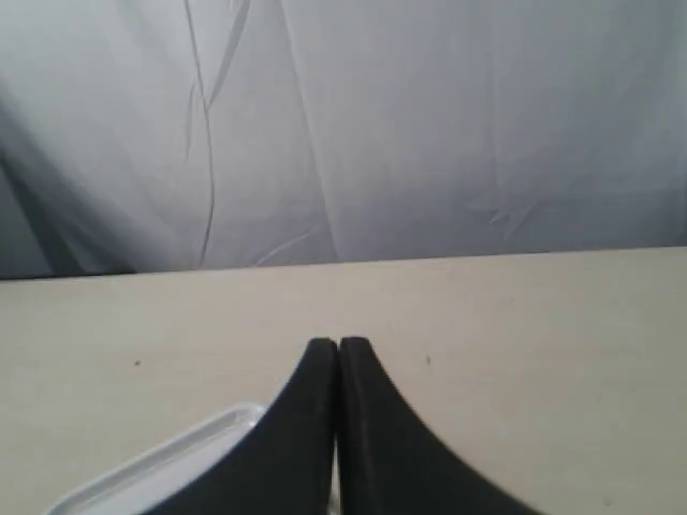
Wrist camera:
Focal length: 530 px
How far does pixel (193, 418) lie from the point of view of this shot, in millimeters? Around 482 millimeters.
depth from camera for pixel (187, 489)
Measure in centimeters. Around 6.3 centimeters.
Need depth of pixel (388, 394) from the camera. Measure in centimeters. Around 9.1 centimeters.
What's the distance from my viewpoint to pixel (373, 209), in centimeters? Around 78.8 centimeters.
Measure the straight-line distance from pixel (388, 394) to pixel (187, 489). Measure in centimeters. Around 3.8 centimeters.
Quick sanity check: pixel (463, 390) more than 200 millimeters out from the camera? Yes.
